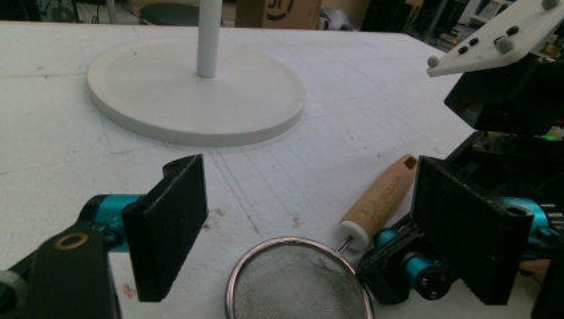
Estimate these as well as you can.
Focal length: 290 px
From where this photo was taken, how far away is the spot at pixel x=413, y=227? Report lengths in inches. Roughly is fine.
Roughly 6 in
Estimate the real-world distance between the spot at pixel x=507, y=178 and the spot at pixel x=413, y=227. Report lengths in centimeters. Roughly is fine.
Roughly 6 cm
